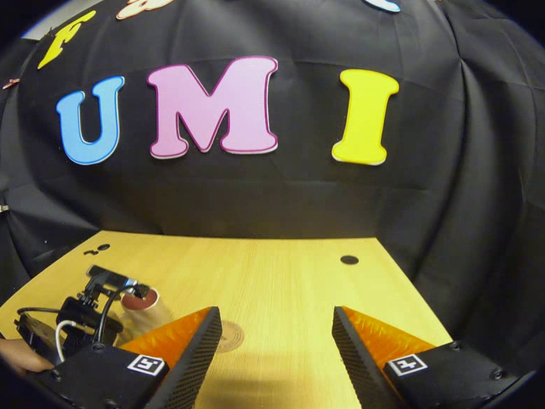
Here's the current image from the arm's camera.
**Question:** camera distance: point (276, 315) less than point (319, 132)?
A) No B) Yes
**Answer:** B

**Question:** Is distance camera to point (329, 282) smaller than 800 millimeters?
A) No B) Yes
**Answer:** B

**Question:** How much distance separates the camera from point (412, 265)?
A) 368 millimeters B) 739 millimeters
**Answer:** B

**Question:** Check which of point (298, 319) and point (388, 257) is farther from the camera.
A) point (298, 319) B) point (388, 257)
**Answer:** B

